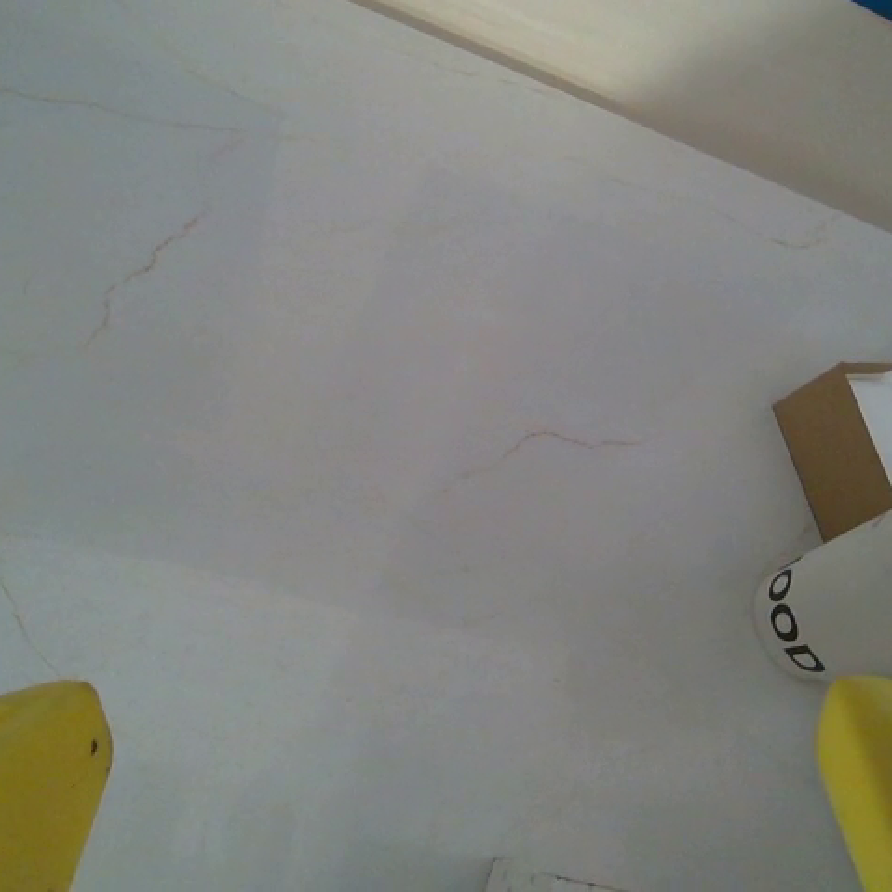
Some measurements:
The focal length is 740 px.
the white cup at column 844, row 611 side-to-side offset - Right 18 cm.
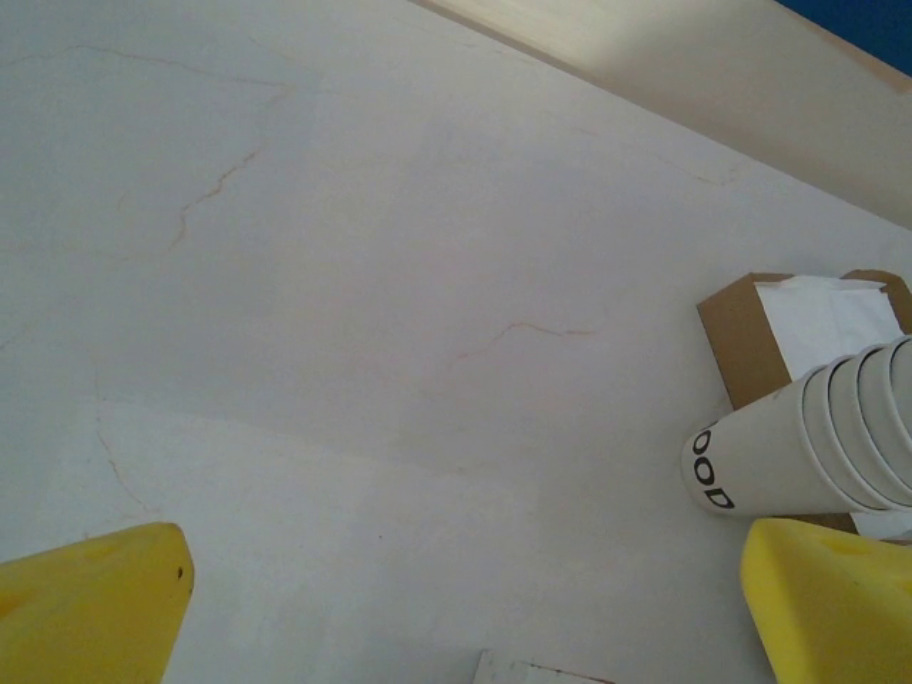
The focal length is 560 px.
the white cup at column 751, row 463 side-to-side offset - Right 18 cm.
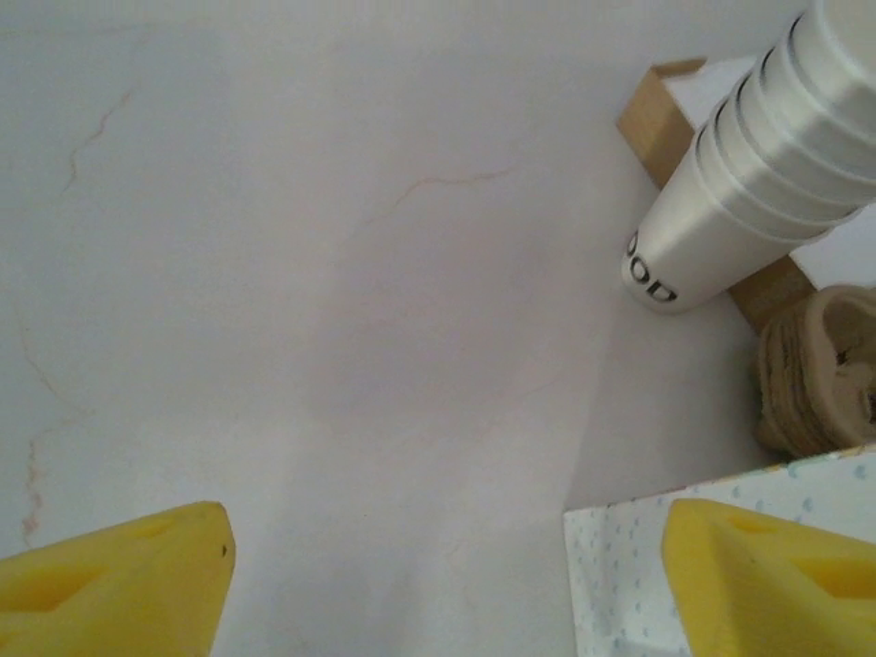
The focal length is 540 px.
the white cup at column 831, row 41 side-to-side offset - Right 15 cm.
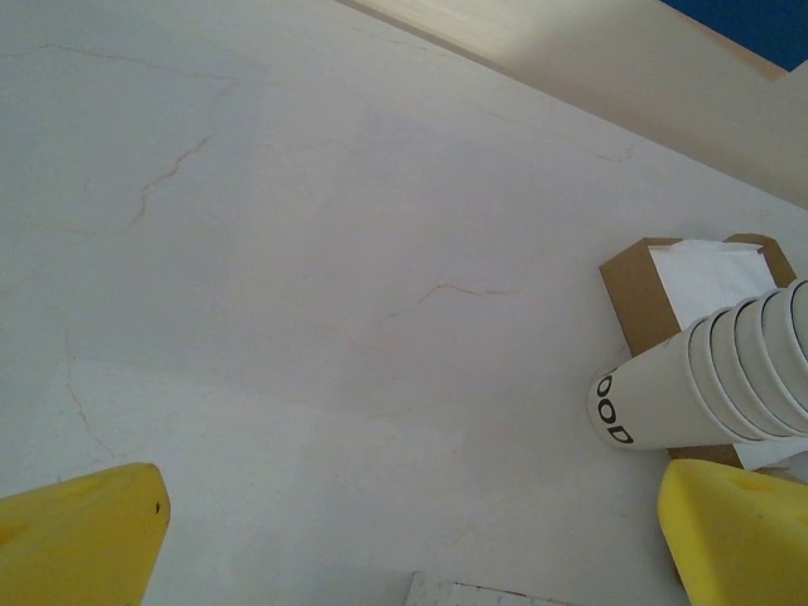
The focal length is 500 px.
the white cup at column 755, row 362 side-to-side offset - Right 20 cm.
